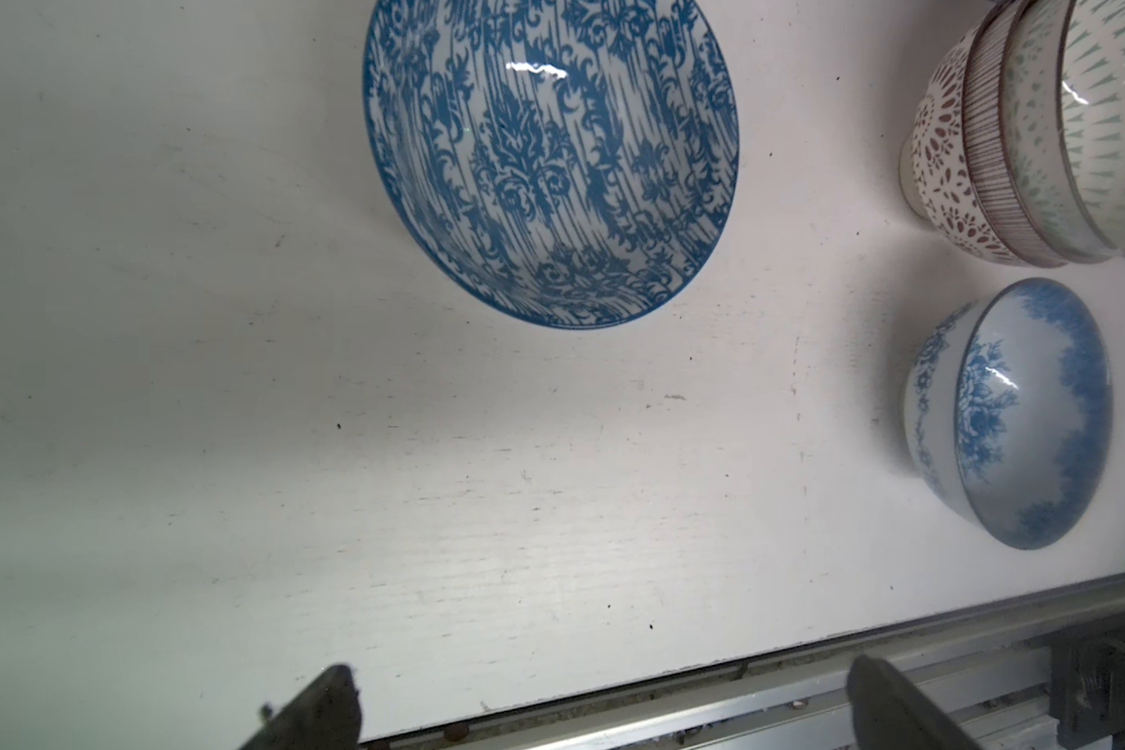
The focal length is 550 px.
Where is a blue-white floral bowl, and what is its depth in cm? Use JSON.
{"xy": [1010, 377], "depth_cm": 30.1}
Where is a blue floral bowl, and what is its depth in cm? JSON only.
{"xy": [548, 81], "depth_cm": 20.5}
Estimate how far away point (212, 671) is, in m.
0.182
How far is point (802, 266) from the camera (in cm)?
26.9
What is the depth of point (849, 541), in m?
0.287
